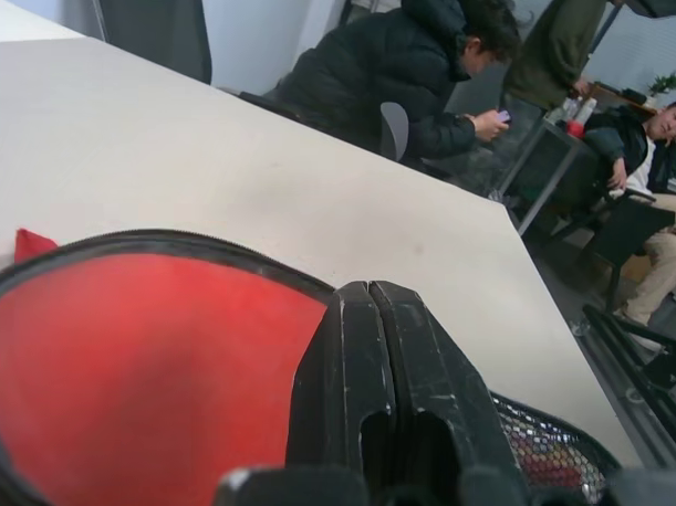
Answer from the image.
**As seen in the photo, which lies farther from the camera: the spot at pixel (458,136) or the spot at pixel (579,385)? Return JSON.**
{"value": "spot at pixel (458,136)"}

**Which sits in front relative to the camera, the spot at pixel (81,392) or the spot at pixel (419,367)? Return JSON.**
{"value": "spot at pixel (419,367)"}

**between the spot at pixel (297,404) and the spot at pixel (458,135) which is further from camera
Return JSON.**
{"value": "spot at pixel (458,135)"}

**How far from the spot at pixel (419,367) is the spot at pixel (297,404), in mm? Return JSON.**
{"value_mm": 20}

